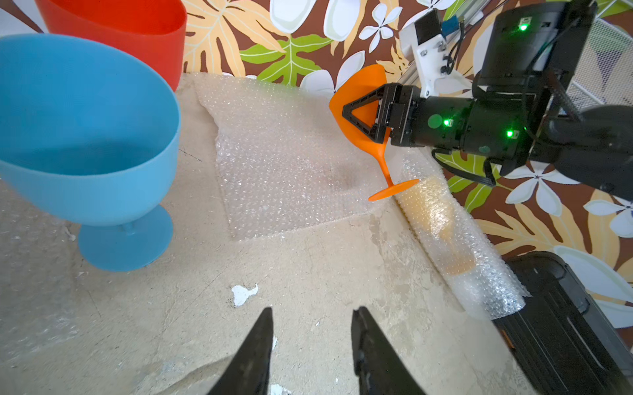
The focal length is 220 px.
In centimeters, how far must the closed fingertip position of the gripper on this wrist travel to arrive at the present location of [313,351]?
20.7

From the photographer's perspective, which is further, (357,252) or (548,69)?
(357,252)

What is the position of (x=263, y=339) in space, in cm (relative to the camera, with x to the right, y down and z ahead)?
(-1.7, 4.6, 7.5)

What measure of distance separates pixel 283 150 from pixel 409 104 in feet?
0.698

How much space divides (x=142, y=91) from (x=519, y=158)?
320mm

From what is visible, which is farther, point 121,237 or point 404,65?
point 404,65

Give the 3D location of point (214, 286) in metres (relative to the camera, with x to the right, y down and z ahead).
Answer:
(-0.110, 0.094, 0.244)

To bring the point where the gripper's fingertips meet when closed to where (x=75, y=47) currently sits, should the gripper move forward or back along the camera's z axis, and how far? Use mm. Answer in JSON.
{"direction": "forward", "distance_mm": 27}

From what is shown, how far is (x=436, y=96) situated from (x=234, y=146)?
28.2 cm

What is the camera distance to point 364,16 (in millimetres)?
448

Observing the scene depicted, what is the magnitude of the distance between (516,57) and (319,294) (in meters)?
0.312

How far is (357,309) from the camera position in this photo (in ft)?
0.304

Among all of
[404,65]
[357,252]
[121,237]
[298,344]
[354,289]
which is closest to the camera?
[121,237]

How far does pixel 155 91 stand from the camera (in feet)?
0.467

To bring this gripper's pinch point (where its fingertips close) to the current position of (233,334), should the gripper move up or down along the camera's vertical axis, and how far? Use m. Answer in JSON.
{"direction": "down", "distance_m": 0.086}

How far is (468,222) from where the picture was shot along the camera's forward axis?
1.300 feet

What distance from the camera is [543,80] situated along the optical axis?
19.4 cm

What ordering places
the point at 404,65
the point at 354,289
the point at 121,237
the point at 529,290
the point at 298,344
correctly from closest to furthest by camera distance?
the point at 121,237
the point at 298,344
the point at 354,289
the point at 529,290
the point at 404,65

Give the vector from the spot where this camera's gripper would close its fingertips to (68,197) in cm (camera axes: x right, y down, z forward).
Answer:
(-11.4, -4.9, 0.7)

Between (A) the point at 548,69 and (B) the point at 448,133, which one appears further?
(B) the point at 448,133

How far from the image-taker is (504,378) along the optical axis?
394mm

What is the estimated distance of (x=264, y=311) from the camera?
0.296 feet

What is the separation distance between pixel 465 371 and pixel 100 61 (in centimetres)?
55.3

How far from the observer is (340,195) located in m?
0.404

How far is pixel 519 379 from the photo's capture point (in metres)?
0.411

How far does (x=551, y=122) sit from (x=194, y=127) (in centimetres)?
39.9

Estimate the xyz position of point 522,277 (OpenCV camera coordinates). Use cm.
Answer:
(37.3, 13.9, 39.8)
